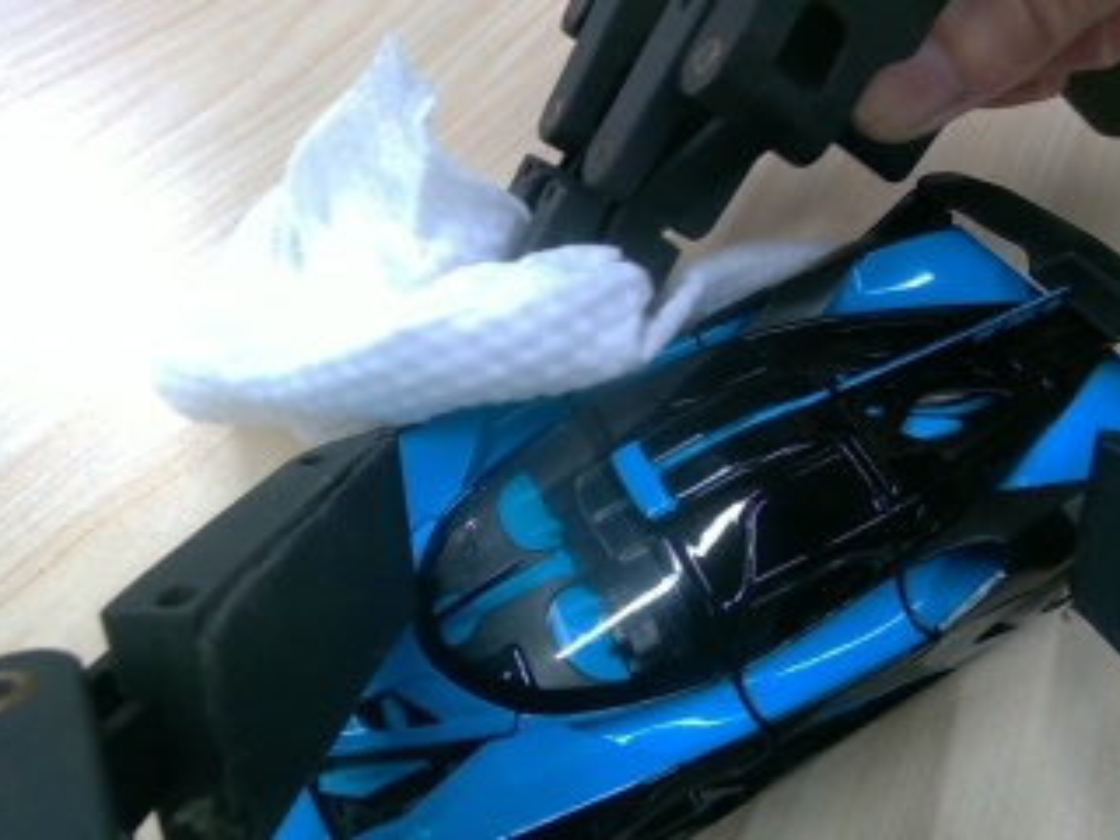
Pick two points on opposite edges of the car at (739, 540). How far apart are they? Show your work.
Actual size ≈ 5.7 cm
Edges: (654, 361), (835, 740)
Size in the image = sqrt((835 - 654)^2 + (740 - 361)^2) = 420 px
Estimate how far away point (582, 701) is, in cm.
8.8
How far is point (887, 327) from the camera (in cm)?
11.7
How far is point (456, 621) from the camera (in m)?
0.088
